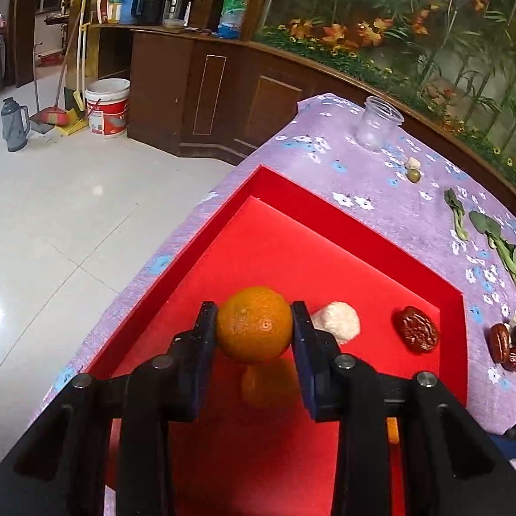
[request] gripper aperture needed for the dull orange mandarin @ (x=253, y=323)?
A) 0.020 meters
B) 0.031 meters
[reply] B
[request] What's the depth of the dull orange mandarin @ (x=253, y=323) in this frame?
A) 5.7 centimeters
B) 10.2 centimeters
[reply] B
